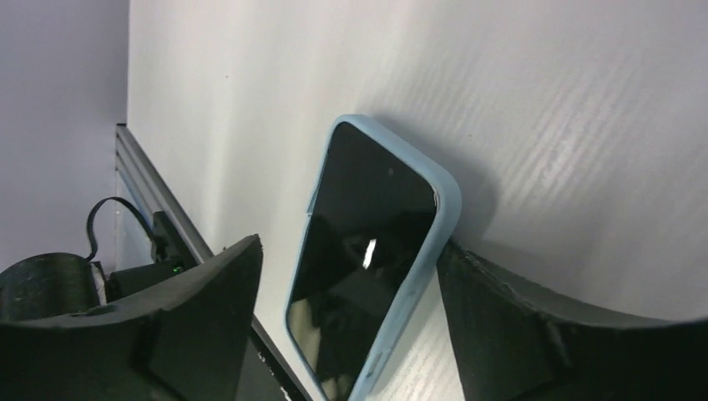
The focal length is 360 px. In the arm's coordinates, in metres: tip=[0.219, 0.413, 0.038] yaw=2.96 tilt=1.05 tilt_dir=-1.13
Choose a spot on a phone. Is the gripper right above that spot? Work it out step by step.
Phone: pixel (384, 206)
Spot straight below the gripper: (368, 237)
Error right in the picture ~ 0.010 m
Error up in the picture ~ 0.014 m
Picture right, in the arm's axes = (cos(yaw), sin(yaw)) = (cos(2.96), sin(2.96)) = (-0.984, 0.181)
Picture up, in the arm's axes = (-sin(yaw), cos(yaw)) = (-0.181, -0.984)
Move = error right * picture right + error up * picture up = 0.010 * (-0.984, 0.181) + 0.014 * (-0.181, -0.984) = (-0.012, -0.012) m
Target = tip + move = (0.219, 0.413) + (-0.012, -0.012) = (0.207, 0.401) m
Length of the move = sqrt((-0.012)**2 + (-0.012)**2) = 0.017 m
Lined up (within 0.02 m)? 0.017 < 0.02, so yes
